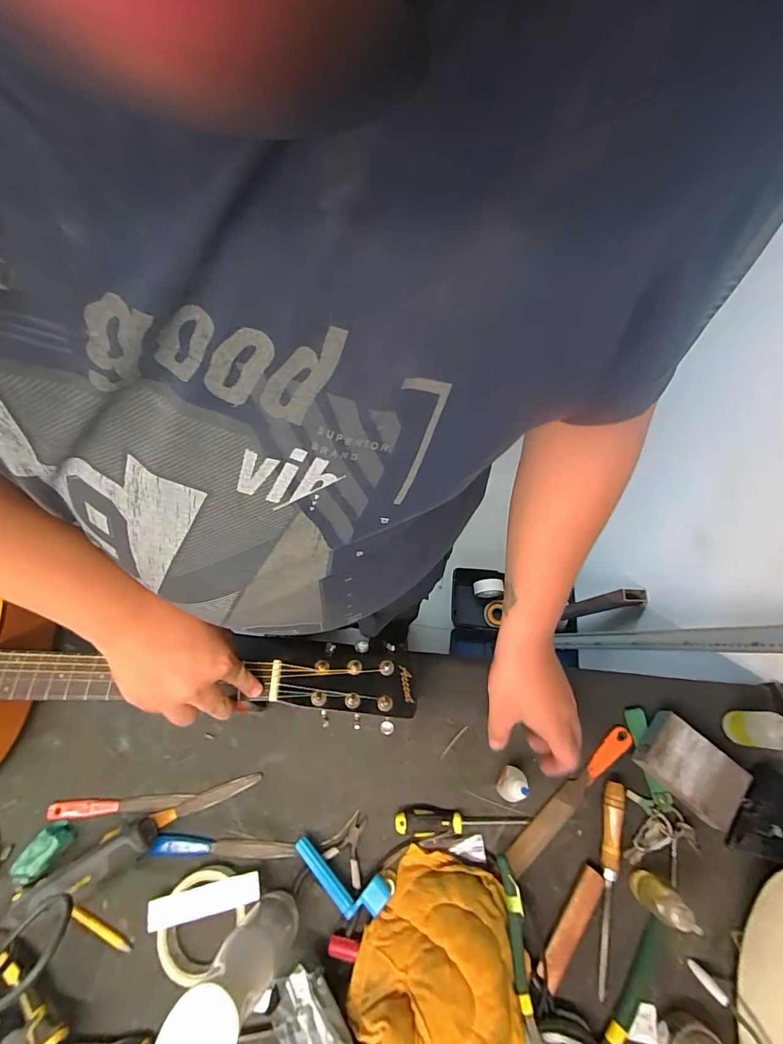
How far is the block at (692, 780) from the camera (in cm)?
47.5
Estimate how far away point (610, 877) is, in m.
0.429
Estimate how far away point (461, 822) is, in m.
0.457
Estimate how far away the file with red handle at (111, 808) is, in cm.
50.0
